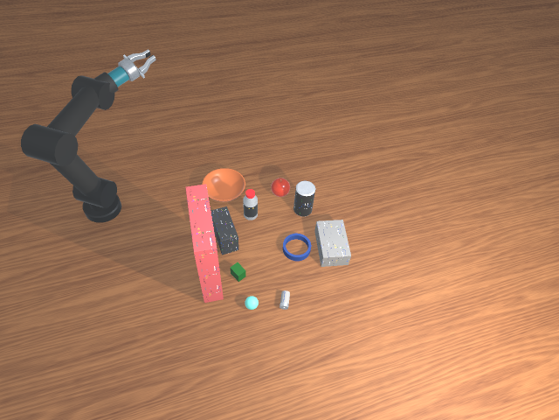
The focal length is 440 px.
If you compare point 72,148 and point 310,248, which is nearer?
point 72,148

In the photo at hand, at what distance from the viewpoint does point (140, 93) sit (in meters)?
1.894

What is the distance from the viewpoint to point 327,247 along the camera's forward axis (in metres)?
1.398

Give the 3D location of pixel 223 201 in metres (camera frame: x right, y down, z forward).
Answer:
(-0.192, -0.028, 1.525)

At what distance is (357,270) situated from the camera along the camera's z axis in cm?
141.8

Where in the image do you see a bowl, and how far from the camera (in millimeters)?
[224, 185], 1605 millimeters

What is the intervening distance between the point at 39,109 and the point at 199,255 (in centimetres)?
113.9

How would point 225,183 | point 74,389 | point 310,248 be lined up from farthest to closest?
1. point 225,183
2. point 310,248
3. point 74,389

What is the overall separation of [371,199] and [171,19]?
4.680ft

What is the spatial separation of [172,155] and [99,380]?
827 millimetres

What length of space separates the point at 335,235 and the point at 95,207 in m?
0.785

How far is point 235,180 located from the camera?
1.607 m

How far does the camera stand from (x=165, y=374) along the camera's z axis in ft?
3.947

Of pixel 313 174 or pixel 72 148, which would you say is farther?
pixel 313 174

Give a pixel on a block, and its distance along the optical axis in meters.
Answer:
[238, 271], 1.356 meters

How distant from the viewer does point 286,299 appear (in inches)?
51.94

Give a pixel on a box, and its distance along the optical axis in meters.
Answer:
(204, 242), 1.117 meters

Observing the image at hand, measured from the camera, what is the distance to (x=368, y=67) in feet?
6.848

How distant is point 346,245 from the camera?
140.5 centimetres

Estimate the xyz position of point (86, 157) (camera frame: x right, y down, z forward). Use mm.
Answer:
(-711, -191, 1659)
